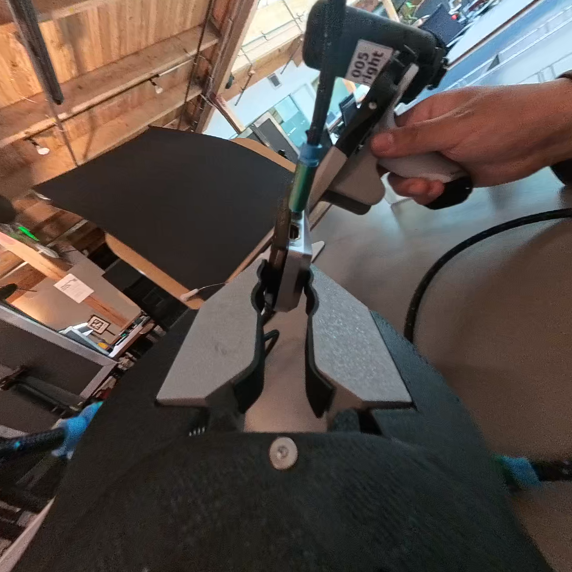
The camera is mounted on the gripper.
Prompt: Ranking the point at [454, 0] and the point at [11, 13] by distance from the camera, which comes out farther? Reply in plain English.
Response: The point at [454, 0] is the farther one.

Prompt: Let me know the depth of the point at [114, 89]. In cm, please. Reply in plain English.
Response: It's about 346 cm away.

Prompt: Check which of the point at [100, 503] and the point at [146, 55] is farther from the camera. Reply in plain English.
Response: Probably the point at [146, 55].

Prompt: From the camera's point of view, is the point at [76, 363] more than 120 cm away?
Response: no

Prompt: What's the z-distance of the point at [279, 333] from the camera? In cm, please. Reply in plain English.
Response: It's roughly 35 cm from the lens.

